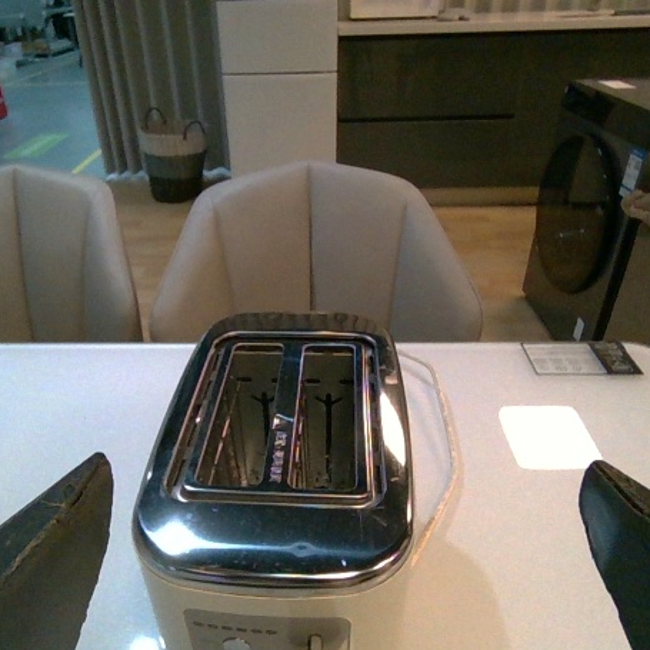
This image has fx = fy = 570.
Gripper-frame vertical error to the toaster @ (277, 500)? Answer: 15.0 cm down.
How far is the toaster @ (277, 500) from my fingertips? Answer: Roughly 20.9 cm.
